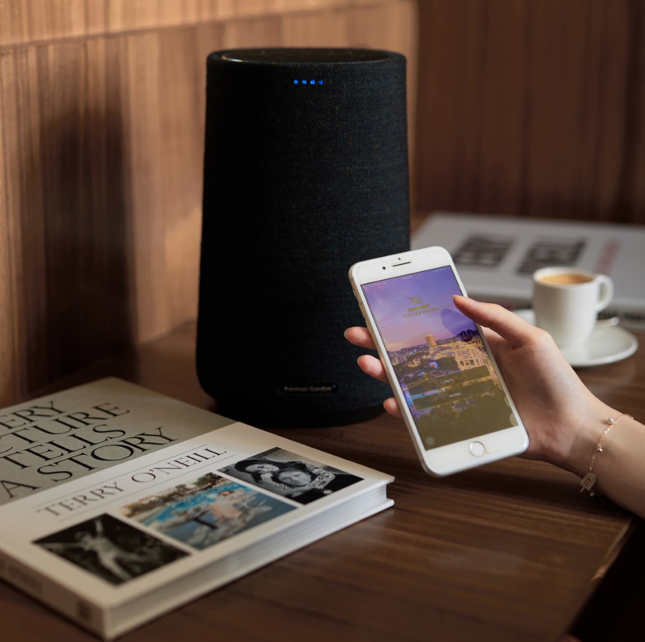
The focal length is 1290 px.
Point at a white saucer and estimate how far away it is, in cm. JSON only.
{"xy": [595, 344], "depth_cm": 117.1}
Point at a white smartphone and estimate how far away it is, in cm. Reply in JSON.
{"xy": [438, 361], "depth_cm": 91.4}
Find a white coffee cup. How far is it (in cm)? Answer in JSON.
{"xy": [570, 302], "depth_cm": 115.1}
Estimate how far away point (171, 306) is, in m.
1.219
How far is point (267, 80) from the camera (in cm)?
92.4
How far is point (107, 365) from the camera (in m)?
1.126
